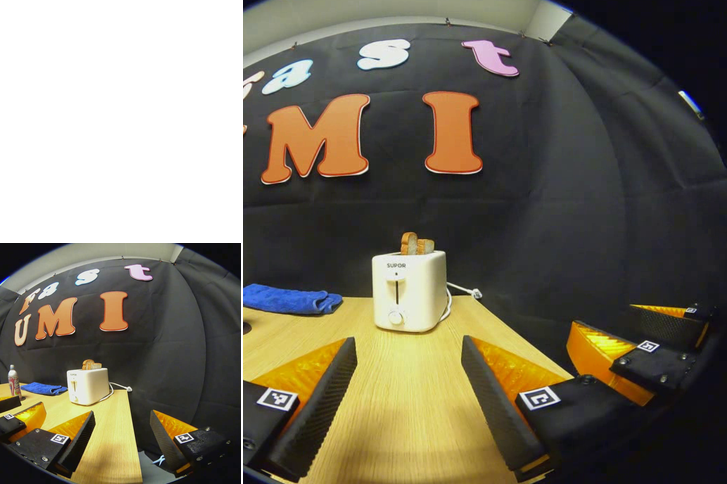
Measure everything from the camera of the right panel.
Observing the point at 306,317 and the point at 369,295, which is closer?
the point at 306,317

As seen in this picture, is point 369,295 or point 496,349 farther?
point 369,295

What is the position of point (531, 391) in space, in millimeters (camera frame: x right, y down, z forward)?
(29, 75, 82)

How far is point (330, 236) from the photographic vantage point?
0.537 m

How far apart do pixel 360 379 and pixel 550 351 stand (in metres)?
0.525

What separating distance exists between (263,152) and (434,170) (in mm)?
597

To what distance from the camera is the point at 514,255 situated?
694mm

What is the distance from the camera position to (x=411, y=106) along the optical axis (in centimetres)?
54.3

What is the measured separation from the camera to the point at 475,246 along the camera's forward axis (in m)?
0.669

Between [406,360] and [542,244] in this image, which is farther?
[542,244]

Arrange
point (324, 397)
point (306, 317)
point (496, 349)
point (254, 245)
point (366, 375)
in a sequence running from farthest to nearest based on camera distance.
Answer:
point (254, 245)
point (306, 317)
point (366, 375)
point (496, 349)
point (324, 397)

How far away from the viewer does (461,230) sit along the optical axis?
649 mm

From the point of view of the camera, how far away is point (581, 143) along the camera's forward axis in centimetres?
53.5

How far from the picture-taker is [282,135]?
42.3 centimetres

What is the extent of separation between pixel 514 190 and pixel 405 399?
0.639m

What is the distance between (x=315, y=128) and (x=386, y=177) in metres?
0.310

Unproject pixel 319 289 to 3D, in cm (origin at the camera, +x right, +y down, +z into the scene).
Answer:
(-50.2, 17.2, 54.5)

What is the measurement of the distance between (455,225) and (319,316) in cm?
46.7

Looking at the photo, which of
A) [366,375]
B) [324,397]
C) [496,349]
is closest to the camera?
[324,397]

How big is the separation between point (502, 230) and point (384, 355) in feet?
1.652

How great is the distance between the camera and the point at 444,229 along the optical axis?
634 millimetres

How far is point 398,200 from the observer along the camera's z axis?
58.2 cm

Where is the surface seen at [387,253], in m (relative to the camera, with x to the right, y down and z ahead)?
(-0.275, 0.036, 0.596)
